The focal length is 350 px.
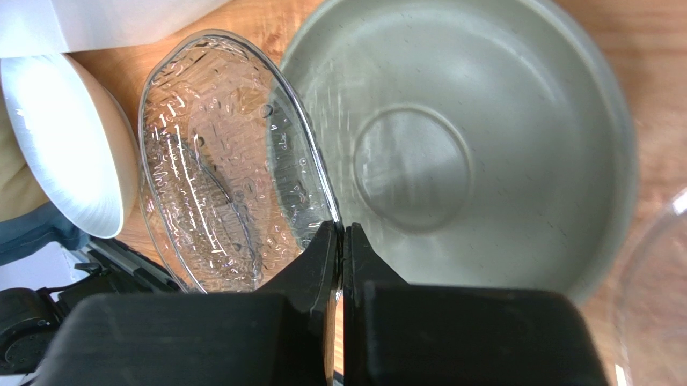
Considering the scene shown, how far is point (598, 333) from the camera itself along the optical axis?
123 millimetres

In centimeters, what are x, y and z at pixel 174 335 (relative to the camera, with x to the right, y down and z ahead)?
(-1.5, 1.3, 3.2)

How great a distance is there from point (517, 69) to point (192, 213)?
0.584ft

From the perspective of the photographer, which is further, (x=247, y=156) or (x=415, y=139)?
(x=247, y=156)

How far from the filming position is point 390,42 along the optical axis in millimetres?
136

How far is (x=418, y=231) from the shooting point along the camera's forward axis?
156 millimetres

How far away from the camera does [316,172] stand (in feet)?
0.522

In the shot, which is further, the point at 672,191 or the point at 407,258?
the point at 407,258

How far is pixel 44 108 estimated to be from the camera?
0.406 m

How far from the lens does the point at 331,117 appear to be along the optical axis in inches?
6.24

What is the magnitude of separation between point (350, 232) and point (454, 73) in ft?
0.229

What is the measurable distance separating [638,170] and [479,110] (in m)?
0.050

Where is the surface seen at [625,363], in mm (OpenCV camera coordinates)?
(101, 61, 121)

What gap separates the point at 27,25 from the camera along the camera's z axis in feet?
0.604

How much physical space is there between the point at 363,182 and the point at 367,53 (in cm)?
5.7

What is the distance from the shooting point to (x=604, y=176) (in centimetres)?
10.7

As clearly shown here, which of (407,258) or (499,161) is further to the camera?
(407,258)

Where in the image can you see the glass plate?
(226,160)
